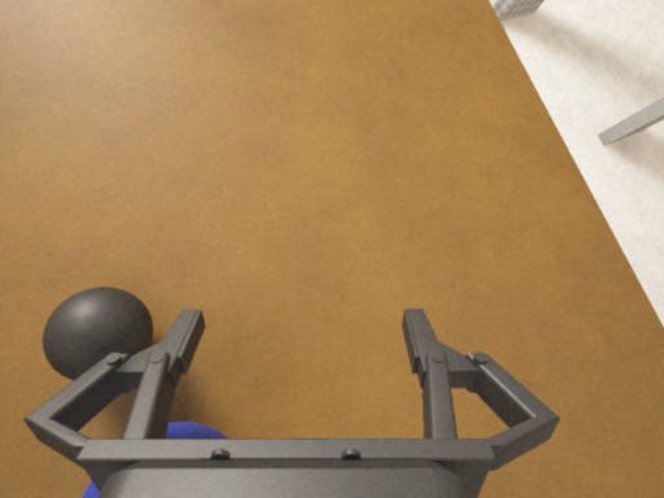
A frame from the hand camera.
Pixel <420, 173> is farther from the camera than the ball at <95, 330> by 10.1 centimeters.
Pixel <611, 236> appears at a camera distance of 27.8 centimeters.
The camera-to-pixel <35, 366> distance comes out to 18.1 centimeters.
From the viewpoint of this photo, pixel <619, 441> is 24.1 centimeters away.
